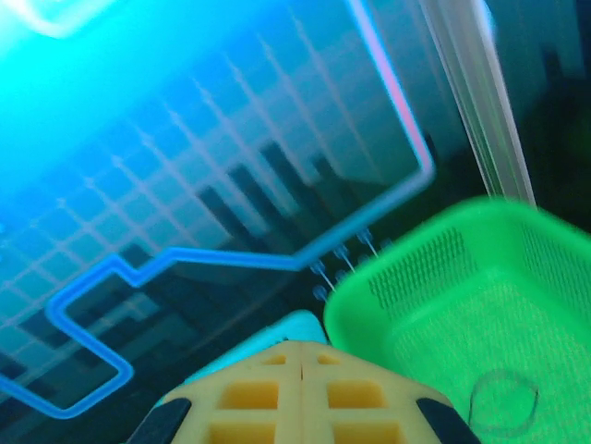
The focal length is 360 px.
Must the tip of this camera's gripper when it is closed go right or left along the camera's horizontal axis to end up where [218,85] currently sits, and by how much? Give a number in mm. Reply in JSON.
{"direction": "left", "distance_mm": 79}

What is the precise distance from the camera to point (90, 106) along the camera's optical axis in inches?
13.41

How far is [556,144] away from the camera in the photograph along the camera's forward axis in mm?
366

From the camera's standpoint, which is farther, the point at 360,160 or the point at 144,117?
the point at 360,160

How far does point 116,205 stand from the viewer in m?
0.385

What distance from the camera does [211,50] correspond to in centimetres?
34.3

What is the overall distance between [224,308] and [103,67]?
0.301m

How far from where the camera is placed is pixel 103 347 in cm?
45.5

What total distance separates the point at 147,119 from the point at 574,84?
388 mm

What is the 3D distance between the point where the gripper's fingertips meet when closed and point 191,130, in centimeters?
32.6

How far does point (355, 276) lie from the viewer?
463 millimetres

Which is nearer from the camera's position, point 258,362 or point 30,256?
point 258,362

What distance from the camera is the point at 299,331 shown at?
1.464 ft

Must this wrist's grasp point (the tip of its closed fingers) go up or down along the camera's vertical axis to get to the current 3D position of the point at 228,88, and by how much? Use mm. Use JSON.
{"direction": "up", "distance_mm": 172}

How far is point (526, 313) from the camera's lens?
40.5 cm

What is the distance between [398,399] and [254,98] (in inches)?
13.84

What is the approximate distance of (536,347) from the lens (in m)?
0.374

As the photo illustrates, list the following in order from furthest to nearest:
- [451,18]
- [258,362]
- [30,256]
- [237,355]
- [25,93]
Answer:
[237,355], [30,256], [451,18], [25,93], [258,362]

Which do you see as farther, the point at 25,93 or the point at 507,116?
the point at 507,116

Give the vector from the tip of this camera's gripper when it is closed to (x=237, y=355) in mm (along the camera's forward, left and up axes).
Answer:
(366, 77, -130)

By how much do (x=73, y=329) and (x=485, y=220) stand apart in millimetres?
514

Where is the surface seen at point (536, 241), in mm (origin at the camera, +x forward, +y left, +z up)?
(383, -257, -17)

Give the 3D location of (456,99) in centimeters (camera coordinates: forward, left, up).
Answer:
(41.3, -18.4, 14.5)

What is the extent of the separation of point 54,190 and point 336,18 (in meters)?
0.331

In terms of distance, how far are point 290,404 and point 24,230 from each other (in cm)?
42.4

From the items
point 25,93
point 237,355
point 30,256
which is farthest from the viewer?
point 237,355

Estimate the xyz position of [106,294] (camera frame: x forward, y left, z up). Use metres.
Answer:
(0.426, 0.225, -0.082)
